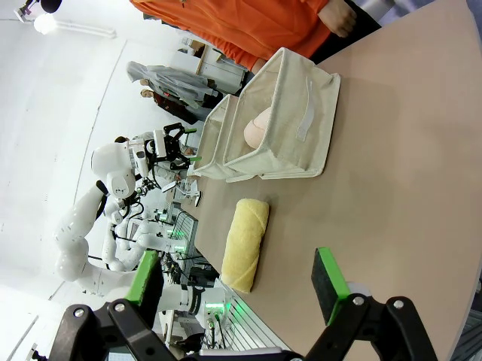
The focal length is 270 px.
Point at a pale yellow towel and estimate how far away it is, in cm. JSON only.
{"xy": [245, 244], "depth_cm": 60.6}
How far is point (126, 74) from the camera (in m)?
4.534
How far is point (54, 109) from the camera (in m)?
3.999
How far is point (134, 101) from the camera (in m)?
4.590
